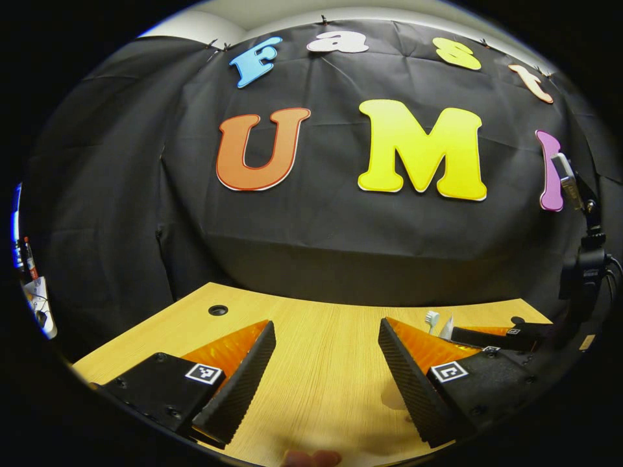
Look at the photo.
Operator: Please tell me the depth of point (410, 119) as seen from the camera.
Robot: 40 centimetres
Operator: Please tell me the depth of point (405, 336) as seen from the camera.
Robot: 11 centimetres
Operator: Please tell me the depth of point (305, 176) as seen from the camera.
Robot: 49 centimetres
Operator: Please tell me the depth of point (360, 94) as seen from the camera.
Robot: 43 centimetres
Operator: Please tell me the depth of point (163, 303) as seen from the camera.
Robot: 54 centimetres
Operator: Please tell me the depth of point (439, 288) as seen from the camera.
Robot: 44 centimetres
